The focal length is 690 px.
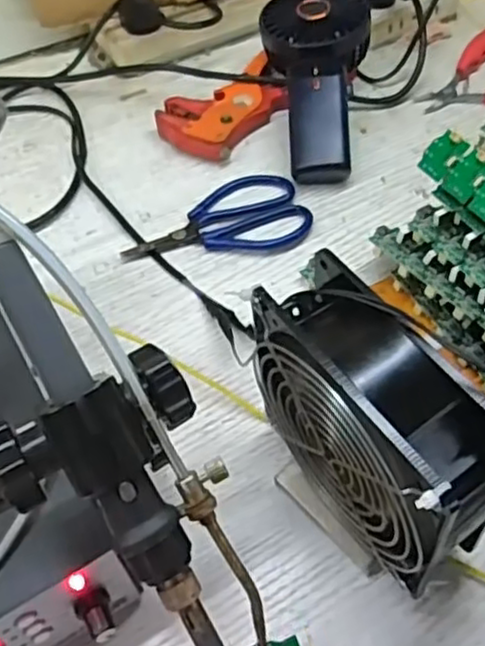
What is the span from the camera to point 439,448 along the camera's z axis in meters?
0.28

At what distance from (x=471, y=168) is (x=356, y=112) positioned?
19.0 centimetres

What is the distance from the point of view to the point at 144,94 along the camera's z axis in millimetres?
590

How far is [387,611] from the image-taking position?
1.093 ft

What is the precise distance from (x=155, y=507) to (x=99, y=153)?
375mm

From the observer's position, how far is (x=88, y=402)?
0.23m

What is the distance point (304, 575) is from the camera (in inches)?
13.70

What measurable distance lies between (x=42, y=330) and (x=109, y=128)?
1.230 feet

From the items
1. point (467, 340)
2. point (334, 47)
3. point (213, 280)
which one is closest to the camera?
point (467, 340)

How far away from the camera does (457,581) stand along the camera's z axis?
33.9 centimetres

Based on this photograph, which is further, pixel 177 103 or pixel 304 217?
pixel 177 103

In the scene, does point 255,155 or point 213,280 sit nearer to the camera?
point 213,280

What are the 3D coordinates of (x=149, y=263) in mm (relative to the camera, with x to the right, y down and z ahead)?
(-62, -41, 473)

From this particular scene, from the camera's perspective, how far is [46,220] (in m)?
0.50

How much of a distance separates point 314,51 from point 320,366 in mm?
334

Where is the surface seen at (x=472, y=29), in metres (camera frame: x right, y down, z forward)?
(0.212, -0.271, 0.609)

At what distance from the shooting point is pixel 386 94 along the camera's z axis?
565 mm

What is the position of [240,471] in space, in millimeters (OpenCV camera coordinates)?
(0, 80, 383)

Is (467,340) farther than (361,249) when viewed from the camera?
No

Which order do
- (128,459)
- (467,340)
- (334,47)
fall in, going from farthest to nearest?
(334,47) → (467,340) → (128,459)

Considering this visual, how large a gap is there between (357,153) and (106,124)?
20.6 cm

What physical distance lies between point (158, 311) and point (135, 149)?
16.3 centimetres

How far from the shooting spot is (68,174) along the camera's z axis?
531 millimetres
